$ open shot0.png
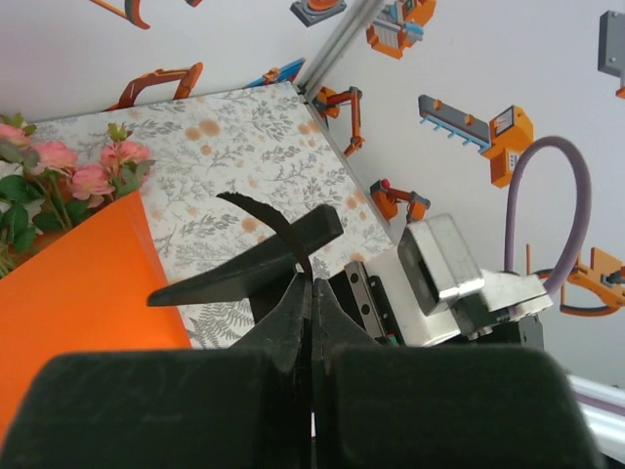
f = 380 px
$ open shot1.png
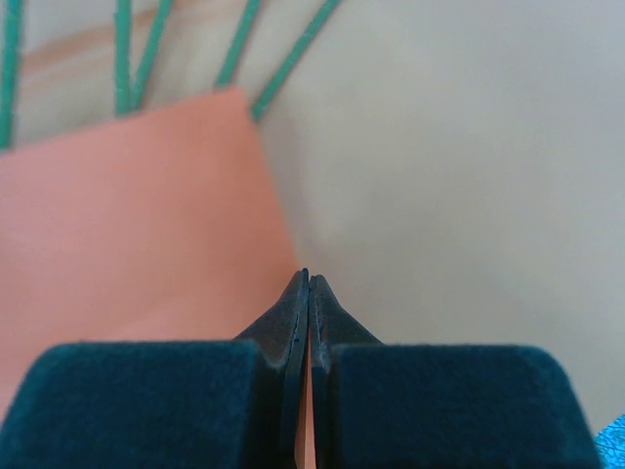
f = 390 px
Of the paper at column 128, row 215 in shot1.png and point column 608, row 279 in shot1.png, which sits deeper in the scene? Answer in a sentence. Of the paper at column 128, row 215 in shot1.png and point column 608, row 279 in shot1.png, the more distant from the viewpoint is point column 608, row 279 in shot1.png.
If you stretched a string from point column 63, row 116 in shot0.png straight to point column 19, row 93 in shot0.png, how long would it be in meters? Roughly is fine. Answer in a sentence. As the crow flies, point column 63, row 116 in shot0.png to point column 19, row 93 in shot0.png is 0.08 m.
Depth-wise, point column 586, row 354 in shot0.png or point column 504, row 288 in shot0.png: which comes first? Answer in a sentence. From the camera's viewpoint, the closer of point column 586, row 354 in shot0.png and point column 504, row 288 in shot0.png is point column 504, row 288 in shot0.png.
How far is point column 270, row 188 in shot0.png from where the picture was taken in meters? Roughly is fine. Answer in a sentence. The photo places point column 270, row 188 in shot0.png at a depth of 0.76 m.
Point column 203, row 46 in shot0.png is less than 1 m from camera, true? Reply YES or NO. YES
